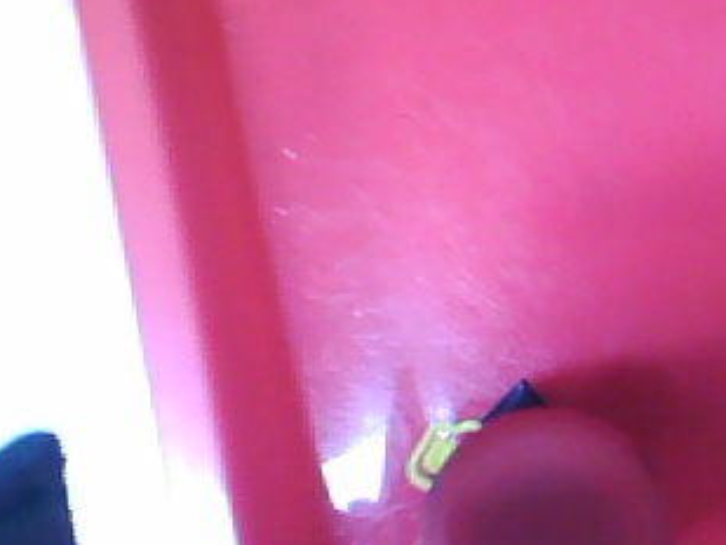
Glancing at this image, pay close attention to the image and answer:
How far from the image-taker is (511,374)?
0.817ft

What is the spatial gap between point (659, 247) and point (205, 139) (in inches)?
3.93

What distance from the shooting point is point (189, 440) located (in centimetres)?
22.8

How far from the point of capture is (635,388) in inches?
9.64

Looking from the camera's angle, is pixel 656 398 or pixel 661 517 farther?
pixel 656 398

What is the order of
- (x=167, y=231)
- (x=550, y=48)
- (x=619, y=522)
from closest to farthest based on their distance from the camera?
(x=619, y=522)
(x=167, y=231)
(x=550, y=48)

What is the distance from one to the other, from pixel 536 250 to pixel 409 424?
0.152 ft

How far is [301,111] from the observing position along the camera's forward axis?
0.849ft

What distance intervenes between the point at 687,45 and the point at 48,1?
146mm

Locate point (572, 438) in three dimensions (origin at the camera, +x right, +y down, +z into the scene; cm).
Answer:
(3.1, 2.4, 17.2)

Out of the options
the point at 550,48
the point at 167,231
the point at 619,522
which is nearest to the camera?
the point at 619,522

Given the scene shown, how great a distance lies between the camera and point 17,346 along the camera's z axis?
0.267 metres

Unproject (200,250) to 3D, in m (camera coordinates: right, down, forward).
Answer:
(-0.032, -0.005, 0.236)

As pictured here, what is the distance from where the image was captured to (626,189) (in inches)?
9.77

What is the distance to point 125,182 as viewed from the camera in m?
0.233

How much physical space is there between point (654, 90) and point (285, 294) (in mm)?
93

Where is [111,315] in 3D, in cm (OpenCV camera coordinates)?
(-5.6, 0.9, 26.4)

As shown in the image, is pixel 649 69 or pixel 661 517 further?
pixel 649 69

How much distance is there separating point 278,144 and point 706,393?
0.353ft

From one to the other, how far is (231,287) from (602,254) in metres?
0.079

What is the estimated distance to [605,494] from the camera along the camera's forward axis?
16.9 centimetres

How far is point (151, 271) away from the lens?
0.759ft

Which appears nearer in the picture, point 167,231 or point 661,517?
point 661,517
